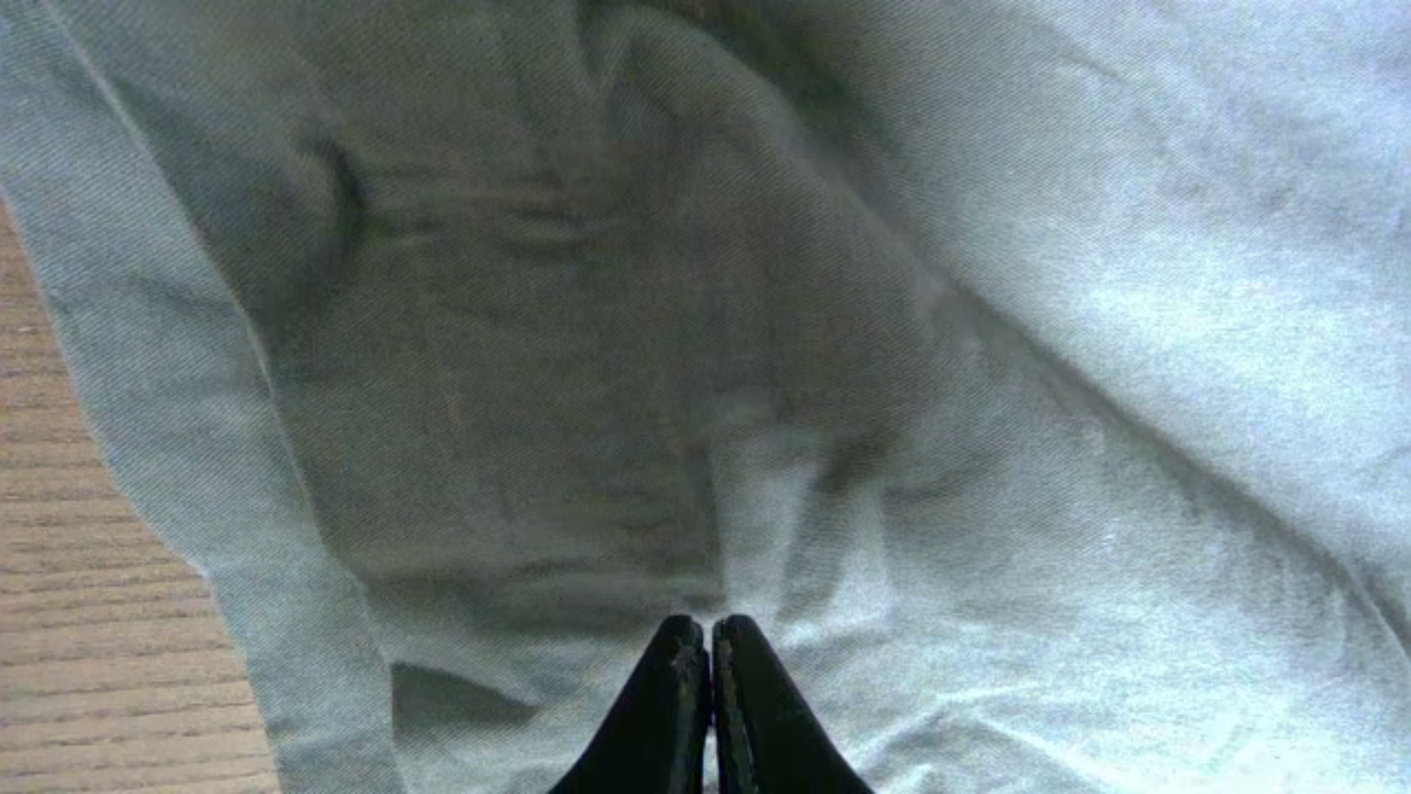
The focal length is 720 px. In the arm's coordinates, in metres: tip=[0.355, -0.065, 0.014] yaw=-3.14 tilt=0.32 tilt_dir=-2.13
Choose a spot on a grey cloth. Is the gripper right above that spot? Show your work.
Grey cloth: pixel (841, 318)
Where the gripper would land: (682, 582)
Gap right in the picture ≈ 0.025 m
Gap up in the picture ≈ 0.042 m
Picture right, in the arm's axes = (cos(yaw), sin(yaw)) = (cos(-3.14), sin(-3.14)) = (-1.000, -0.002)
Picture up, in the arm's axes = (-sin(yaw), cos(yaw)) = (0.002, -1.000)
Move = gap right × picture right + gap up × picture up = 0.025 × (-1.000, -0.002) + 0.042 × (0.002, -1.000) = (-0.025, -0.042) m
Goal = tip + move = (0.355, -0.065) + (-0.025, -0.042) = (0.330, -0.107) m
Length of the move = √((-0.025)² + (-0.042)²) = 0.049 m
Lined up (within 0.02 m)? 0.049 ≥ 0.02, so no
